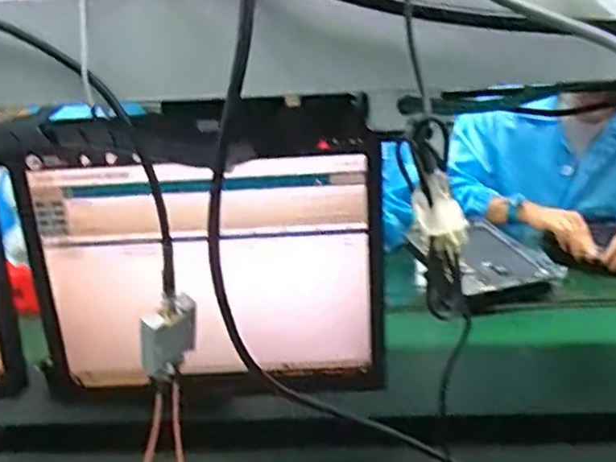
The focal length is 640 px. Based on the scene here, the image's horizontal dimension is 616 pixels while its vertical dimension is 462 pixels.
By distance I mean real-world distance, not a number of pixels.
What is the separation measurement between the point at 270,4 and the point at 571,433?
2.037 ft

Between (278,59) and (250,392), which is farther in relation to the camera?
(250,392)

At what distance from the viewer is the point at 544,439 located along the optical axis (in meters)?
0.716

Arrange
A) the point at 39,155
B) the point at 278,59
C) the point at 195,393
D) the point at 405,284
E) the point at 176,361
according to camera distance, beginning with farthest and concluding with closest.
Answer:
the point at 405,284
the point at 195,393
the point at 39,155
the point at 176,361
the point at 278,59

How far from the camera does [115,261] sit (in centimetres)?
67.2

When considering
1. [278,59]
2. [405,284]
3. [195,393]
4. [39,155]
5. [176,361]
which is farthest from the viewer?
[405,284]

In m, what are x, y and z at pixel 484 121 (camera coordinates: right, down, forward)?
(0.361, -0.223, 1.314)

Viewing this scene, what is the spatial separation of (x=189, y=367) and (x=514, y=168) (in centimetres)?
92.5

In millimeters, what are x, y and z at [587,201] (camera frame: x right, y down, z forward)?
(573, -60, 1316)

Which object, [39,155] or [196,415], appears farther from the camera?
[196,415]

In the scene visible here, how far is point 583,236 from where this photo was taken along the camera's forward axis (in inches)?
45.14

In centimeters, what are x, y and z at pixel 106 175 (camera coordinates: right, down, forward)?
(-20.1, -5.5, 64.2)

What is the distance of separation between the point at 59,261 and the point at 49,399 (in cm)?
26.5

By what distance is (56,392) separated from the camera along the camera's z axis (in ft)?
2.708

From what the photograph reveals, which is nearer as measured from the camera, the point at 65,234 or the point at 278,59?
the point at 278,59

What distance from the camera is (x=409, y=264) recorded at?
1.302m

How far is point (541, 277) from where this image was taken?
39.69 inches

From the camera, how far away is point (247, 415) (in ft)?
2.413

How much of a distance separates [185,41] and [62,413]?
0.672 metres

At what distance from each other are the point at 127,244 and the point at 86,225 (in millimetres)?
45

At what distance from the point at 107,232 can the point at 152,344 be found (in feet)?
1.061

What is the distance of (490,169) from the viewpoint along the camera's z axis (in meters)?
1.366

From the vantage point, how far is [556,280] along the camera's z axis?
1.024m
